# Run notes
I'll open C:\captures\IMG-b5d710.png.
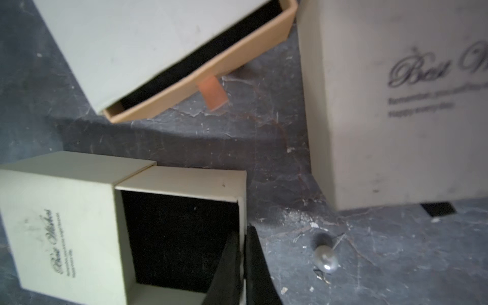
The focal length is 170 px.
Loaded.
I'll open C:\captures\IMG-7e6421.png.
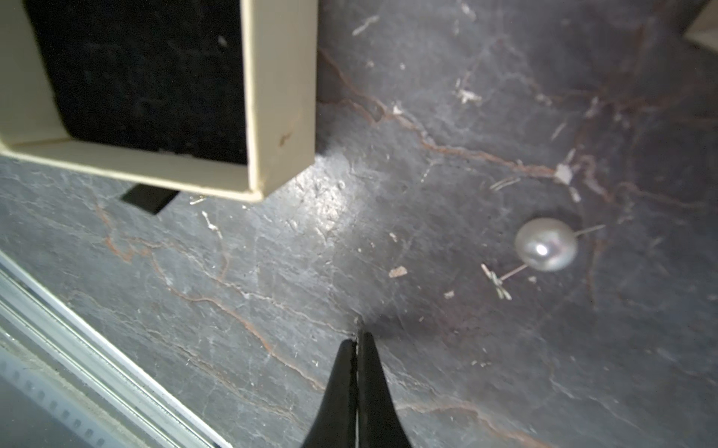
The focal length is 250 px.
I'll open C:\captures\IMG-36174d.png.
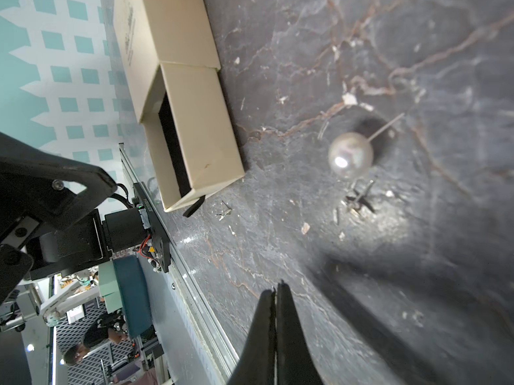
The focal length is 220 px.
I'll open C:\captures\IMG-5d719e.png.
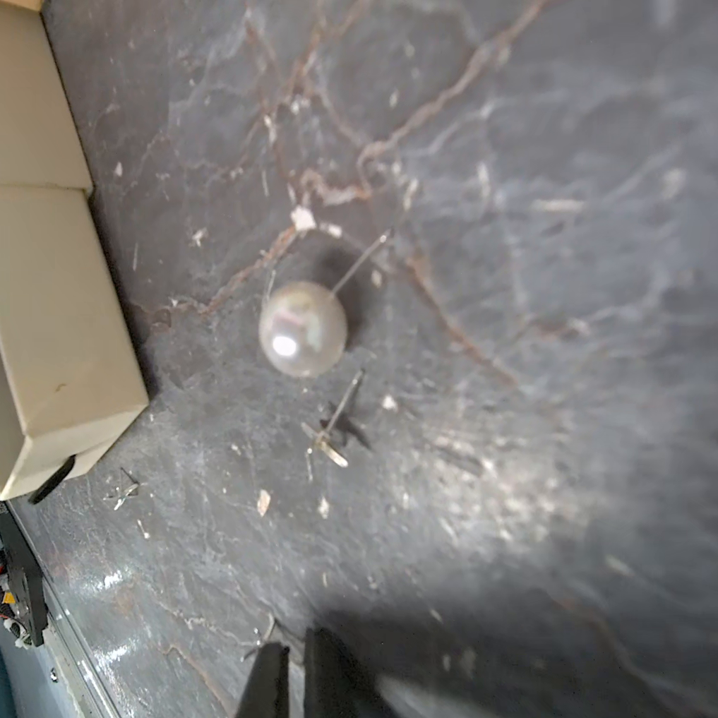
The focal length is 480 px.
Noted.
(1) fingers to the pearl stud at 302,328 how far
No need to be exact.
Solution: 67 mm
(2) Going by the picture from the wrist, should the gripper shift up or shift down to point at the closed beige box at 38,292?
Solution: Up
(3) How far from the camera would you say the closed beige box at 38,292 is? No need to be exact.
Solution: 120 mm
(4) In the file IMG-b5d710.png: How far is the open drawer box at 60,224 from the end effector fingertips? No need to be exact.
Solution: 97 mm
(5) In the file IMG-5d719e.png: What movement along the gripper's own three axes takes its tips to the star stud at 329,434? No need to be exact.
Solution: 6 mm to the right; 48 mm up; 9 mm forward
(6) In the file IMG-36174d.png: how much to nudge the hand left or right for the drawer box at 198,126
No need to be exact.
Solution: 40 mm to the left
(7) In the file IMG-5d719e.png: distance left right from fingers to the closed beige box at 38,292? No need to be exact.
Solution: 65 mm to the left
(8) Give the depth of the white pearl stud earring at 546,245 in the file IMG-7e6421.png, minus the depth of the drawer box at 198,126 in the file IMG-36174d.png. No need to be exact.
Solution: -52 mm
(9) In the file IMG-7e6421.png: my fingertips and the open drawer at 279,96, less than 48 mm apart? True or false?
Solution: False
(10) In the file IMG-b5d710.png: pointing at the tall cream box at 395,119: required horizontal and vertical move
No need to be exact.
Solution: 52 mm to the right; 70 mm up
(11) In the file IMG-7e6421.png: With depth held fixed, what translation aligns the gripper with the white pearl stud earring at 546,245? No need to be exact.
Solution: 50 mm to the right; 53 mm up
